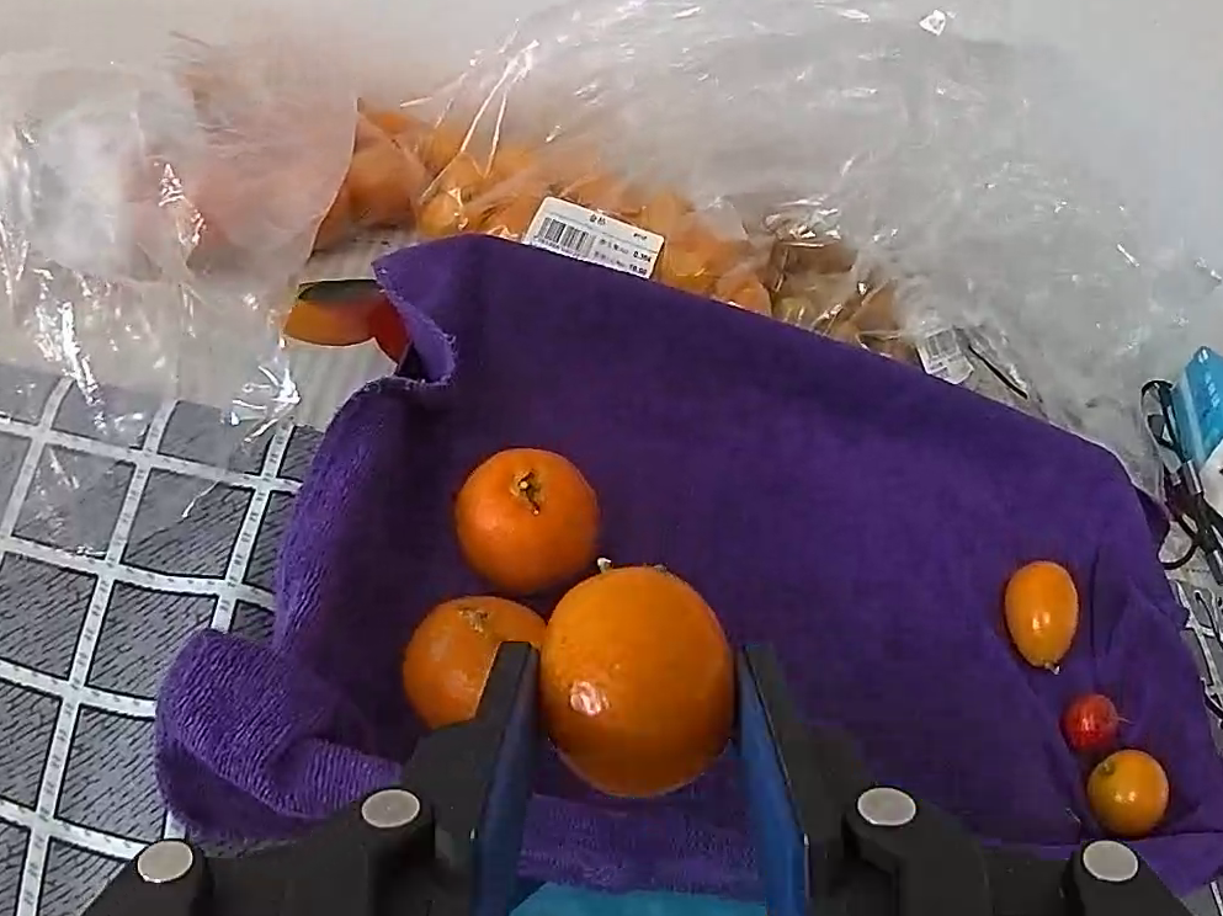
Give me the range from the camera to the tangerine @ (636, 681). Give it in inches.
4.1 inches or so.
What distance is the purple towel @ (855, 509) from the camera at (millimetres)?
It's roughly 290 millimetres from the lens.
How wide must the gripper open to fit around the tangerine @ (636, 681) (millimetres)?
That'd be about 29 millimetres.
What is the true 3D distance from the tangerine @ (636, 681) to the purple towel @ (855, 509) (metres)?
Around 0.205 metres.
